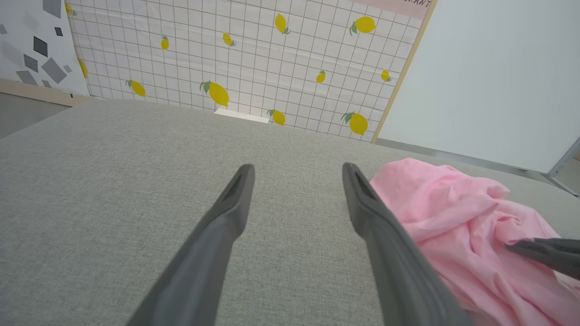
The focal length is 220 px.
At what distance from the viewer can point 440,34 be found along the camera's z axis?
845mm

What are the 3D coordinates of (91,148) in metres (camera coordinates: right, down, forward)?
(-0.247, -0.006, 0.266)

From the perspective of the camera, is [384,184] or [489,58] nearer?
[384,184]

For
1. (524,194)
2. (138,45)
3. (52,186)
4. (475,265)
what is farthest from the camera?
(138,45)

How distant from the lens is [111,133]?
0.30m

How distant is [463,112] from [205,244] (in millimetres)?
1283

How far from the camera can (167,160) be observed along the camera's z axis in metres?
0.27

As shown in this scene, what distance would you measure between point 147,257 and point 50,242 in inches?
3.07

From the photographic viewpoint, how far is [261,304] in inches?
6.27

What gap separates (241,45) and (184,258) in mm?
849

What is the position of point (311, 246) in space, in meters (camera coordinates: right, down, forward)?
(0.021, 0.087, 0.206)

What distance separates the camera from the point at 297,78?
2.743 feet

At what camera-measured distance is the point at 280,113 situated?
918mm

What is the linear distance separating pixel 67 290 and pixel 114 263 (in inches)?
1.22

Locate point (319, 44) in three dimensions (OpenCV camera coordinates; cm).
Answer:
(10.3, -38.3, 76.9)

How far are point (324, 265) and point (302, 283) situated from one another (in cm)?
2.7

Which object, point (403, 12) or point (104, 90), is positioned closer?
point (403, 12)

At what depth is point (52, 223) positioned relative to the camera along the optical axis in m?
0.18

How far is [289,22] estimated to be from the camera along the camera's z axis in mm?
738

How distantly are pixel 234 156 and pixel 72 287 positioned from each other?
0.638ft

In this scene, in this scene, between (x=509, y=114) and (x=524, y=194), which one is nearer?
(x=524, y=194)

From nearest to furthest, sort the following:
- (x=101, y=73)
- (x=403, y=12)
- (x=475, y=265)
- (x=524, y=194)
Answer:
(x=475, y=265), (x=524, y=194), (x=403, y=12), (x=101, y=73)

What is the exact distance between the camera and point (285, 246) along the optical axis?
7.92 inches
